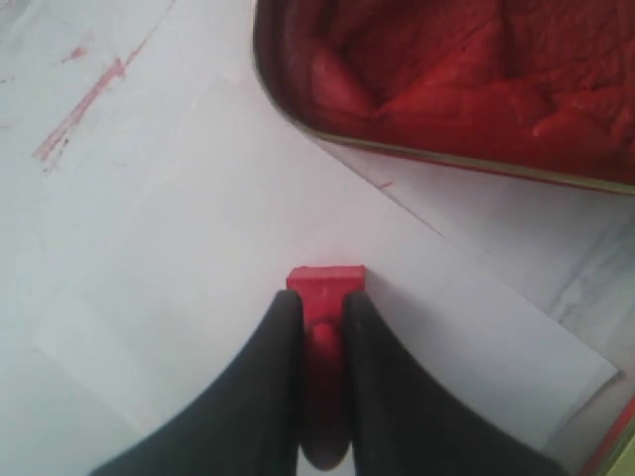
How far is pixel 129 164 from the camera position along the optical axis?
0.467 feet

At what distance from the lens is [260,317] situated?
144mm

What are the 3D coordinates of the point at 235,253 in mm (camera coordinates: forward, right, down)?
(142, -24, 11)

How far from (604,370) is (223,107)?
12.9 cm

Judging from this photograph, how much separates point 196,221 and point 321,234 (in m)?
0.037

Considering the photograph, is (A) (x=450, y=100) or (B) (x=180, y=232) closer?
(A) (x=450, y=100)

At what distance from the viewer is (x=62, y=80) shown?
142mm

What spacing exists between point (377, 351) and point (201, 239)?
7.3 cm

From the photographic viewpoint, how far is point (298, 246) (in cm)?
14.0

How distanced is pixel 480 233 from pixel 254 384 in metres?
0.081

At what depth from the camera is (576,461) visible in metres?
0.138

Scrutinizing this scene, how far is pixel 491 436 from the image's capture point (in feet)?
0.200

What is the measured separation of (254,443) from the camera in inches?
2.55

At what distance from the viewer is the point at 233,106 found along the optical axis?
0.138 m

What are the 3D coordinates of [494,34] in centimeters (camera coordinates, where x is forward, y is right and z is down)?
(11.6, 4.2, -4.3)

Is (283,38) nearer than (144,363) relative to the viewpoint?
Yes

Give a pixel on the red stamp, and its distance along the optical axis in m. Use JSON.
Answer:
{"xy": [325, 284], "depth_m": 0.118}
